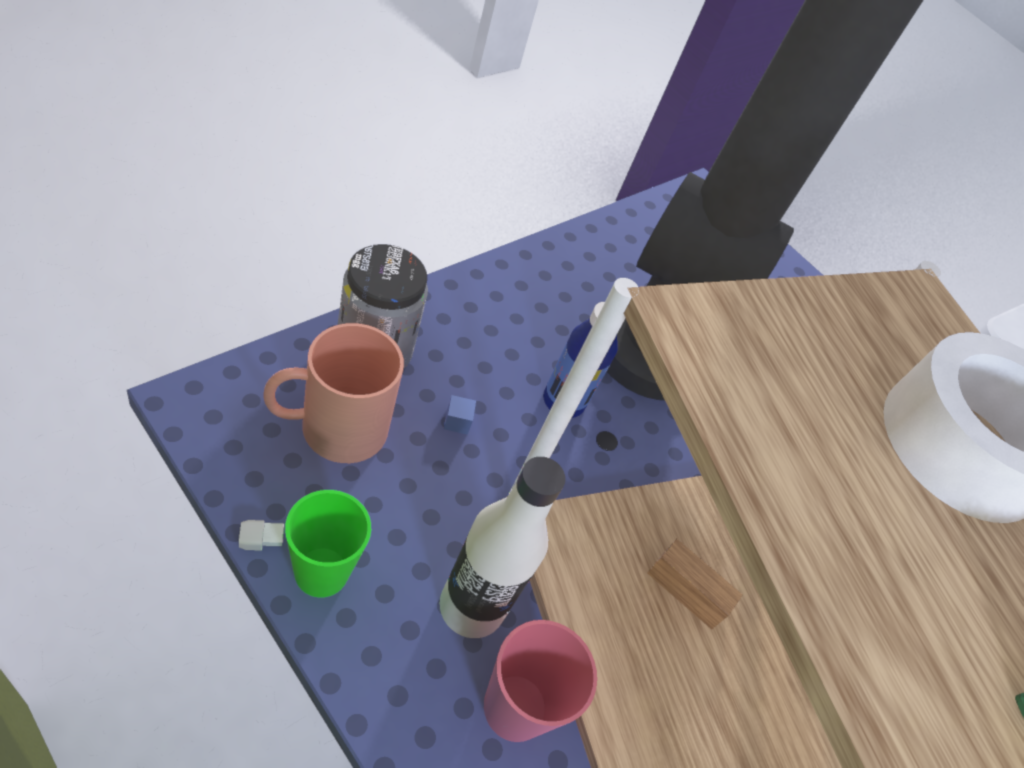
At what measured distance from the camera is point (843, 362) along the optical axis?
0.545 m

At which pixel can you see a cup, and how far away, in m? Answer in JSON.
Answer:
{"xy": [326, 540], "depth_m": 0.707}

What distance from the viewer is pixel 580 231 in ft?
3.503

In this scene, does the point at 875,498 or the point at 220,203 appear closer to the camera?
the point at 875,498

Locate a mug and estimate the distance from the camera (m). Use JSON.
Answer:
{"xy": [347, 371], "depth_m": 0.791}

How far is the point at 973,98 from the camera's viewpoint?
10.273 ft

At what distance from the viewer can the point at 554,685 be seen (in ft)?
2.187

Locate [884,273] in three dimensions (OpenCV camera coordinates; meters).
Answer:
(0.285, -0.084, 0.618)

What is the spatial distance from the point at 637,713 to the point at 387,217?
4.819 ft

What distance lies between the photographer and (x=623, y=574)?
761 millimetres

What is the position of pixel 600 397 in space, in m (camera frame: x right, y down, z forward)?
(0.099, 0.015, 0.905)

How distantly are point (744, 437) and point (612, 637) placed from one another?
31.1 centimetres

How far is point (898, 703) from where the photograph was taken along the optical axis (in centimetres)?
40.3

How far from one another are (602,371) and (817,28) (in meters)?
0.356

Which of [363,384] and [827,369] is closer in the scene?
[827,369]

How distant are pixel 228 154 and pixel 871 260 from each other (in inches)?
69.19

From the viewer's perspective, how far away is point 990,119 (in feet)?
10.032

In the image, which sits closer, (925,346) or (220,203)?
(925,346)

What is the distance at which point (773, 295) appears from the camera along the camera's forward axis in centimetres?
56.9
